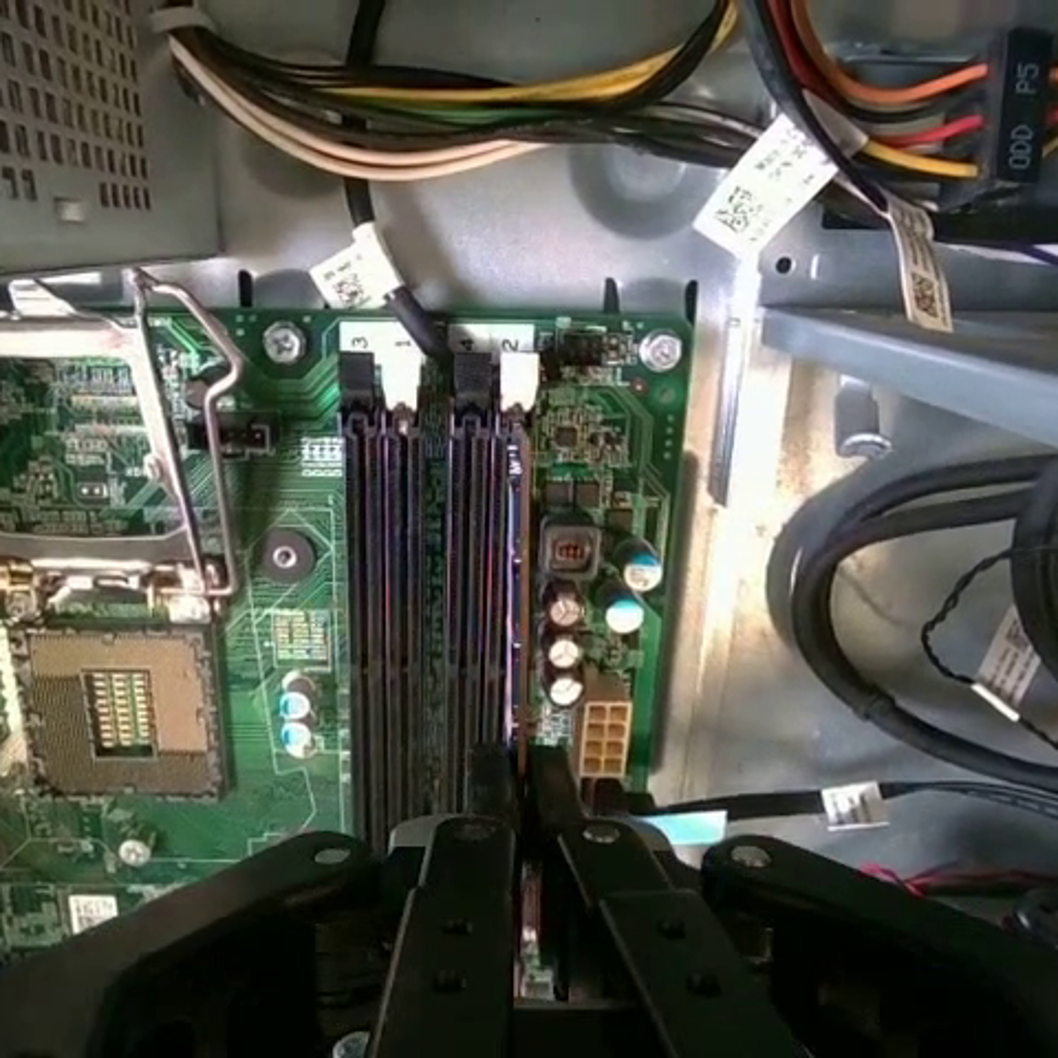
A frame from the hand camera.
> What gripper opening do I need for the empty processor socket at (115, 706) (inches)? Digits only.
1.6
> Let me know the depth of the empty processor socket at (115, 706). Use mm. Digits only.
190
